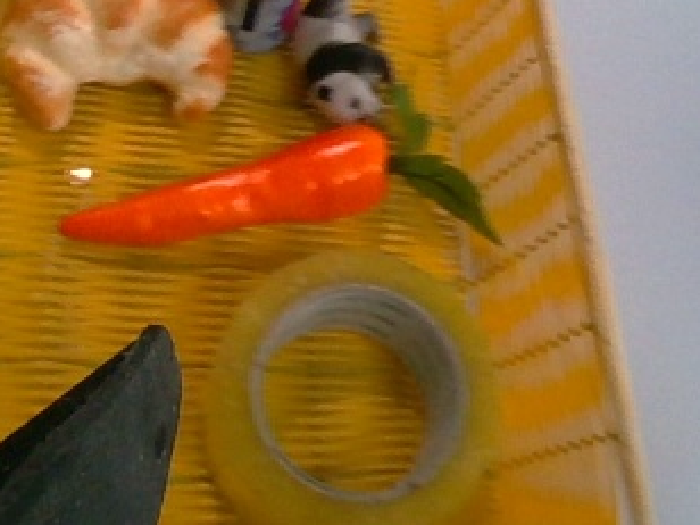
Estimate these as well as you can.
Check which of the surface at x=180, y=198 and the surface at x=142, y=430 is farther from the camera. The surface at x=180, y=198 is further.
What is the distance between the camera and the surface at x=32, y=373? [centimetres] The depth is 36.6 cm.
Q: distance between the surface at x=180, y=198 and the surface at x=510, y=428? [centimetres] Roughly 17.1 cm.
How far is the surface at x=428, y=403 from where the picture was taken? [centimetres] The depth is 38.6 cm.
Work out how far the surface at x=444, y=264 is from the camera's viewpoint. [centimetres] Roughly 42.9 cm.
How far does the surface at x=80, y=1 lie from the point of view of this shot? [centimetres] Maybe 38.5 cm.
